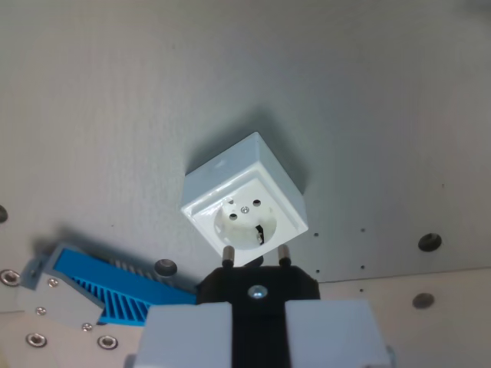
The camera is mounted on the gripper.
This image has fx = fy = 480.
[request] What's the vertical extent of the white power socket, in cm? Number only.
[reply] 5.0
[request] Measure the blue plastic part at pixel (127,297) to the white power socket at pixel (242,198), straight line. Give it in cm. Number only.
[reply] 13.0
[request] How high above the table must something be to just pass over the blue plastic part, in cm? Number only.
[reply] 3.6
